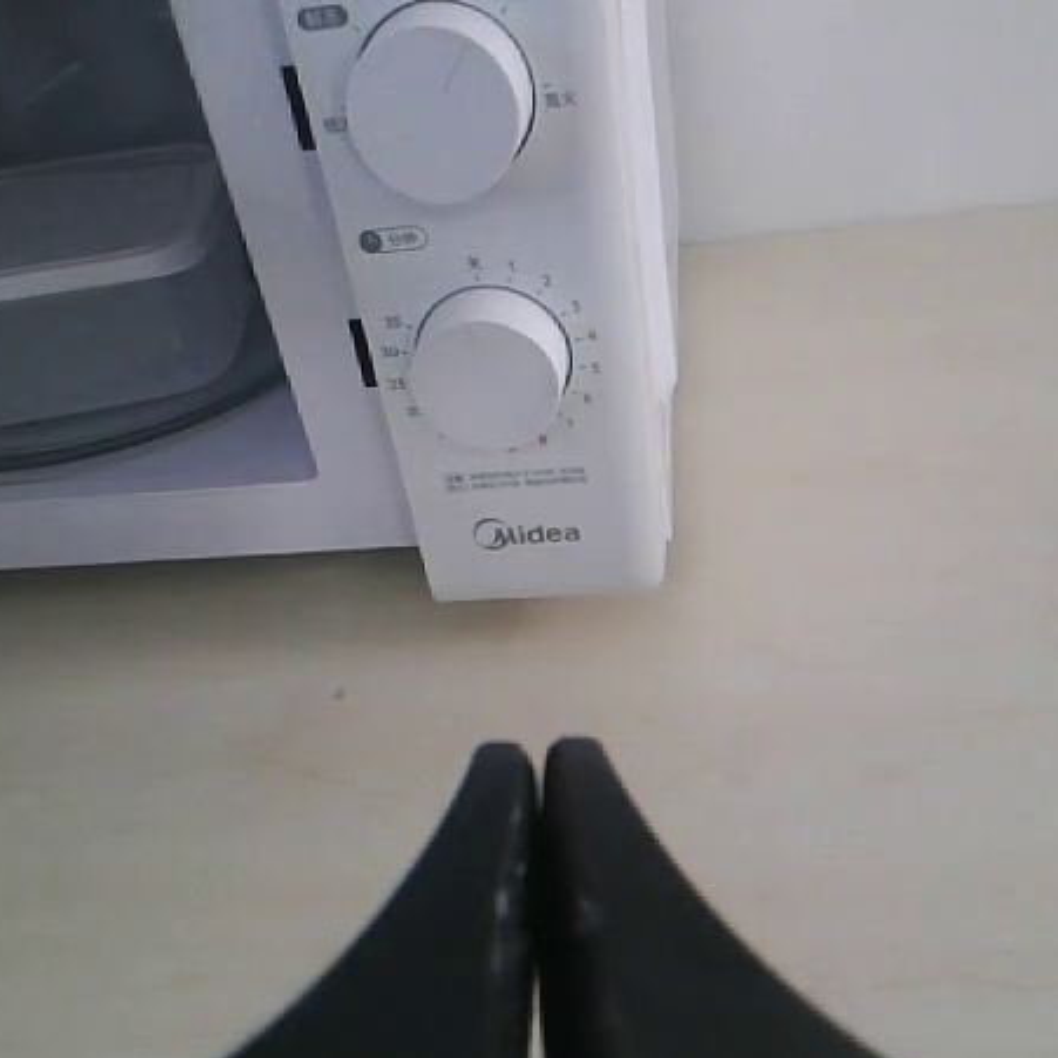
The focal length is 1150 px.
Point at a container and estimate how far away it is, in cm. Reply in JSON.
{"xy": [69, 287], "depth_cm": 42.6}
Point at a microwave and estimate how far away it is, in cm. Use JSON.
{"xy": [174, 280], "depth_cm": 42.9}
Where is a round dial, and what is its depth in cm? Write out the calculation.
Position in the image: (439, 83)
Opposite edges: (357, 60), (523, 143)
Span in pixels = √((523 − 357)² + (143 − 60)²) = 186 px
Real span ≈ 4.3 cm
Depth = focal length × real span / span in pixels = 1150 × 4.3 / 186 = 26.6 cm
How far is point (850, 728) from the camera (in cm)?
35.5
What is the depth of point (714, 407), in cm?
51.7
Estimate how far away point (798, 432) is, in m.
0.488
